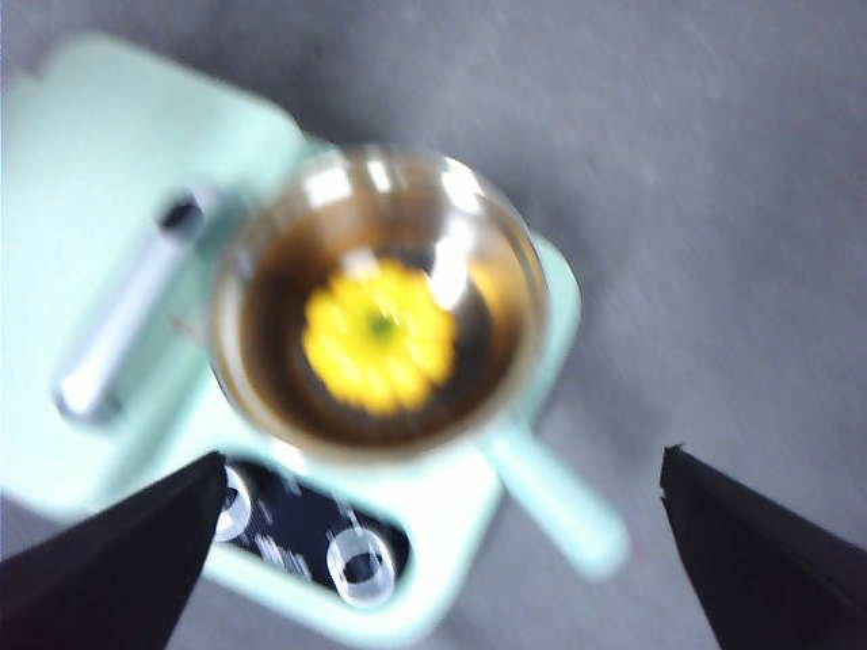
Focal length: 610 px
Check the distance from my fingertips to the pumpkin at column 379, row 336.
~186 mm
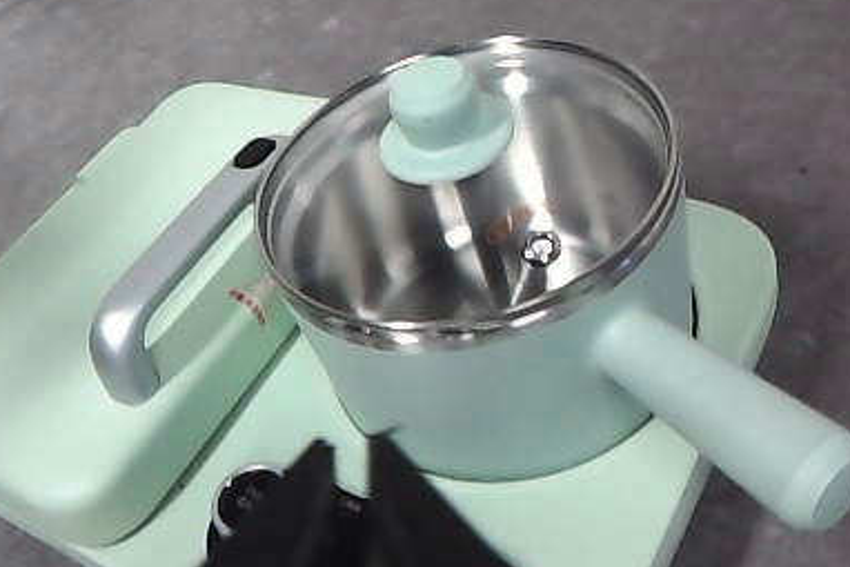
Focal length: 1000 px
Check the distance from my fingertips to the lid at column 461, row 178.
~238 mm
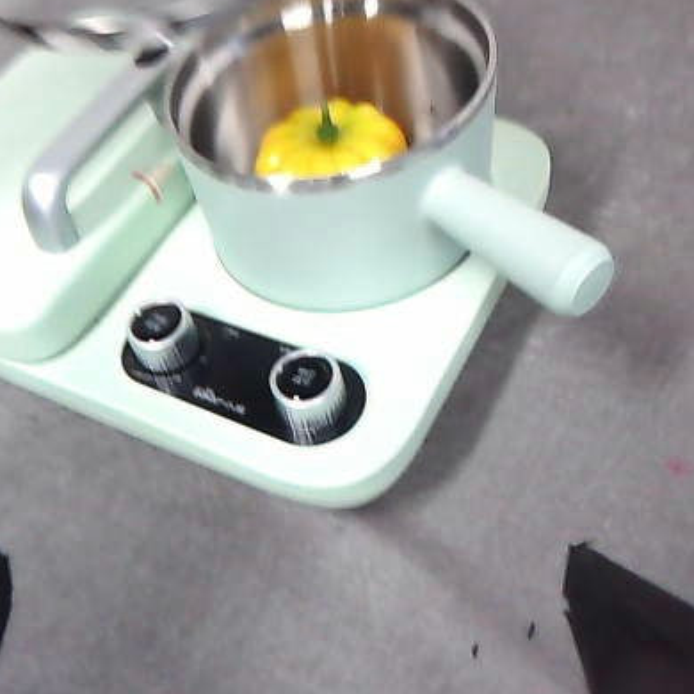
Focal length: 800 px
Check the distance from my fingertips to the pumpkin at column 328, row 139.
~312 mm
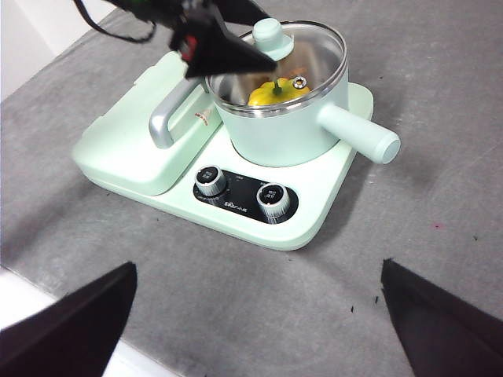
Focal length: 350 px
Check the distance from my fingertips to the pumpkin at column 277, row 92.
~321 mm
